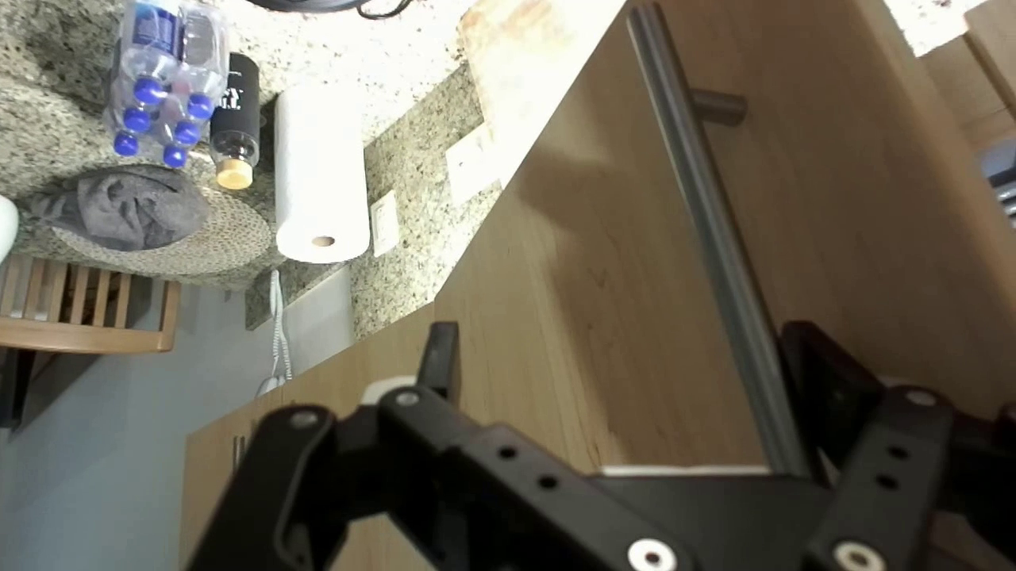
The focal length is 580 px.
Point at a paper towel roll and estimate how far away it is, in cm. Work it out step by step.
Pixel: (322, 236)
Endpoints: (319, 85), (323, 263)
Size in pixels = √((323 - 319)² + (263 - 85)²) = 178 px
Actual size ≈ 32.4 cm
Depth = focal length · actual size / size in pixels = 580 · 32.4 / 178 = 105.6 cm
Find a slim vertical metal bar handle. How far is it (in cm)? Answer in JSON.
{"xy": [774, 417], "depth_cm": 13.5}
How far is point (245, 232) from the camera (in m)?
1.252
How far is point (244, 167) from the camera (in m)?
0.907
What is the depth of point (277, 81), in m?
1.034
